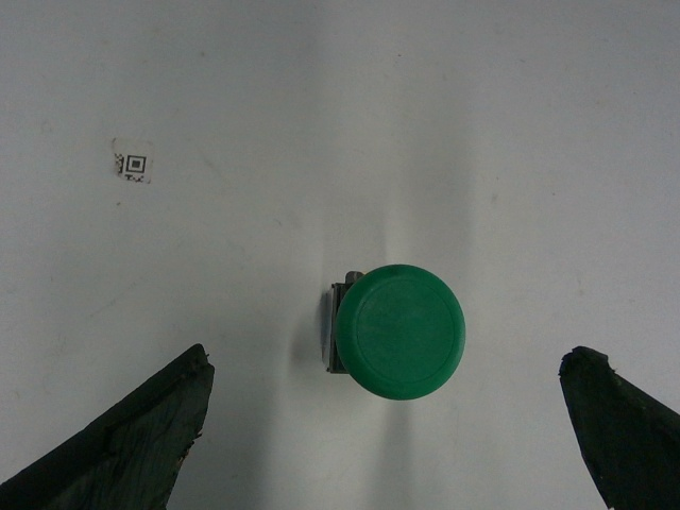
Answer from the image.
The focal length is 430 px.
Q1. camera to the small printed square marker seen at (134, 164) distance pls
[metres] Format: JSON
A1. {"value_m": 0.187}

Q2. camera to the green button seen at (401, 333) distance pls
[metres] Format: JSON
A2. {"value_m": 0.116}

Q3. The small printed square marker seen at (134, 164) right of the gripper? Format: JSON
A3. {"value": false}

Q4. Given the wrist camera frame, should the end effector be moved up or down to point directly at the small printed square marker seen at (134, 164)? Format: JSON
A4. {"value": "up"}

